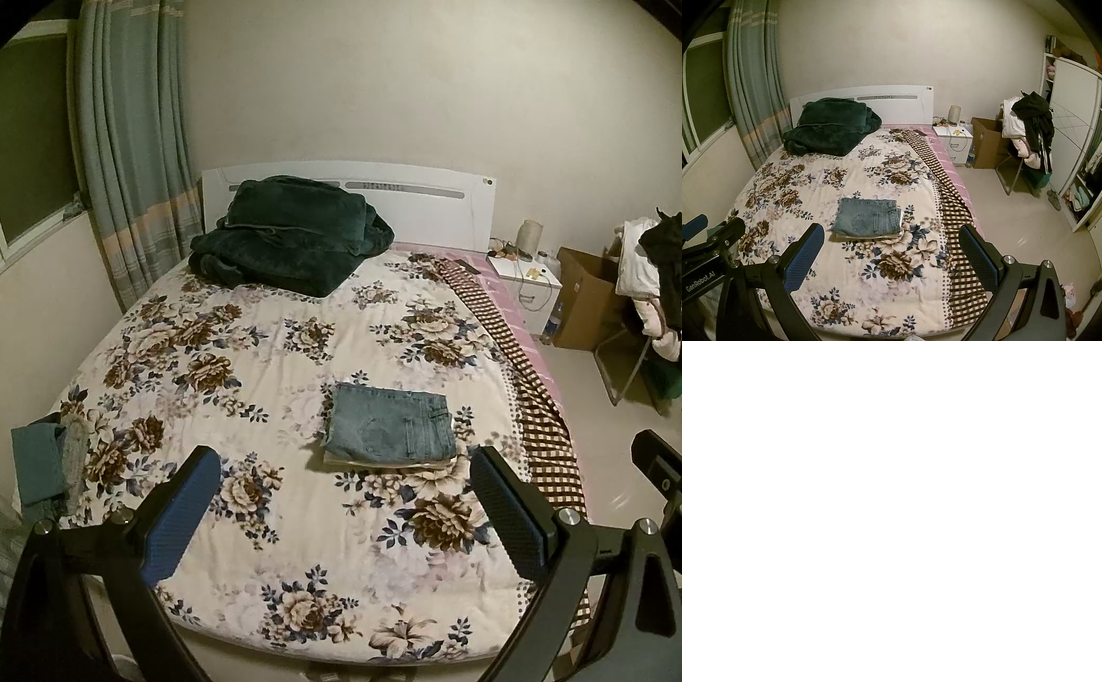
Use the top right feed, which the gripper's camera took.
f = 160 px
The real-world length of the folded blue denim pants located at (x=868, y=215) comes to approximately 13.9in.
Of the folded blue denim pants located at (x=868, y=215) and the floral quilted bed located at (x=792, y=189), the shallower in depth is the folded blue denim pants.
